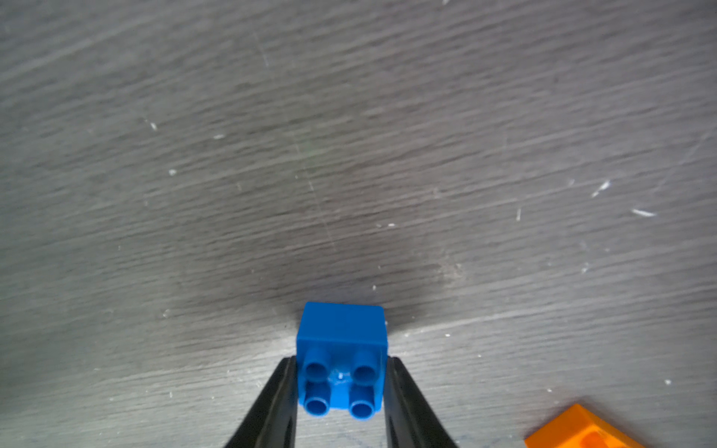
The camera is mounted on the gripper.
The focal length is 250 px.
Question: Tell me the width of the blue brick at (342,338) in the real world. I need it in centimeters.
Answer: The physical width of the blue brick at (342,338) comes out to 3.1 centimeters.

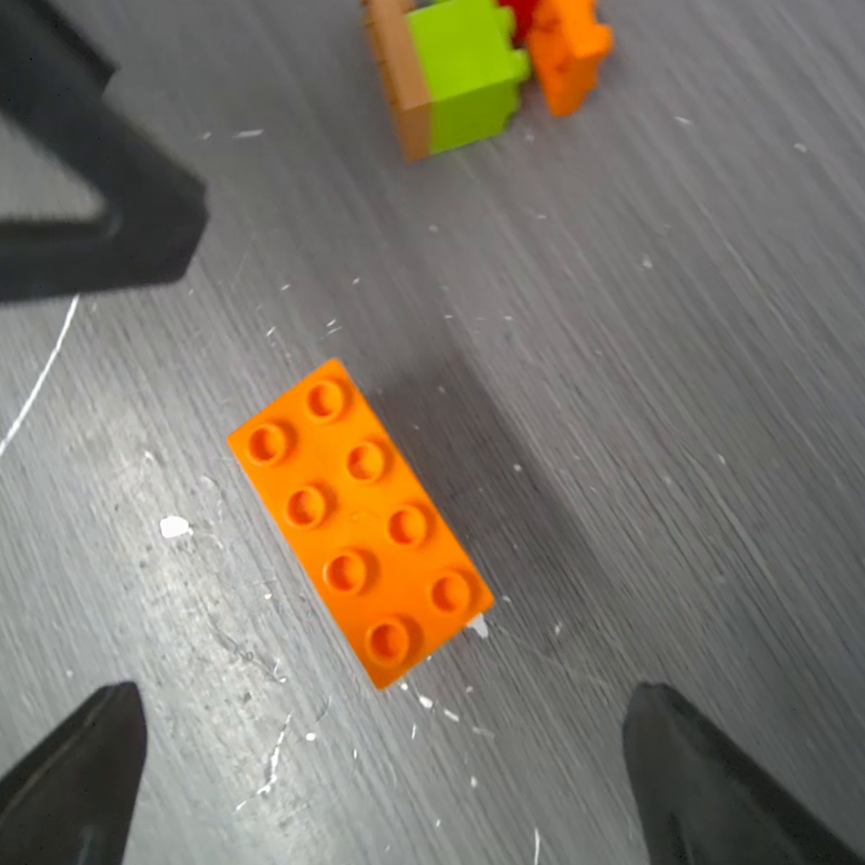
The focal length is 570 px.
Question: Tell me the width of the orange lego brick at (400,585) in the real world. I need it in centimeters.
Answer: The physical width of the orange lego brick at (400,585) comes out to 2.9 centimeters.

